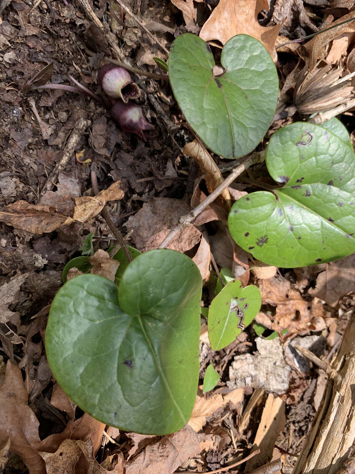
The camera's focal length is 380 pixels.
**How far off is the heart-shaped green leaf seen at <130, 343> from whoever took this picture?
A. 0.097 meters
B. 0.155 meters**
B. 0.155 meters

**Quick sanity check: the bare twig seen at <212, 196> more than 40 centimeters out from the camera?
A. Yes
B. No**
B. No

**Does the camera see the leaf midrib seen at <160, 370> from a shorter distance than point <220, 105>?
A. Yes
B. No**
A. Yes

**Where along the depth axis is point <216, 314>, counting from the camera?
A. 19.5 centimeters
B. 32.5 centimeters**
A. 19.5 centimeters

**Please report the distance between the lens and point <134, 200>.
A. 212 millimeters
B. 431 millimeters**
A. 212 millimeters

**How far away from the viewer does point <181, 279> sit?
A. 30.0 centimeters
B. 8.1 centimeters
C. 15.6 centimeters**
C. 15.6 centimeters

